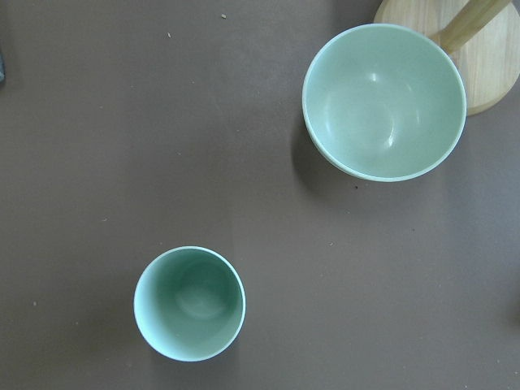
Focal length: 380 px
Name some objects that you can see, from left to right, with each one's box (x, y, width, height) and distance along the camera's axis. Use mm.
1. light green cup: [134, 246, 112, 116]; 336 mm
2. light green bowl: [302, 24, 164, 157]; 354 mm
3. wooden paper towel holder: [374, 0, 146, 115]; 364 mm

